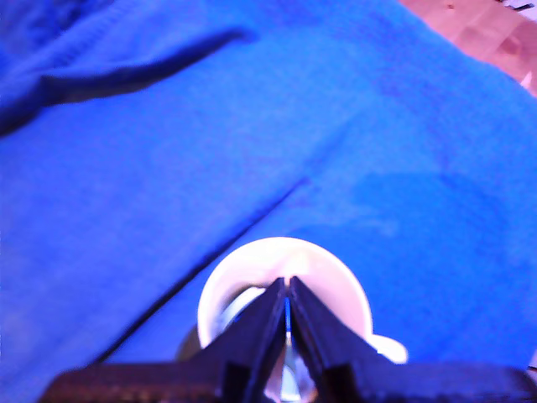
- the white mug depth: 8 inches
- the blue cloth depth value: 12 inches
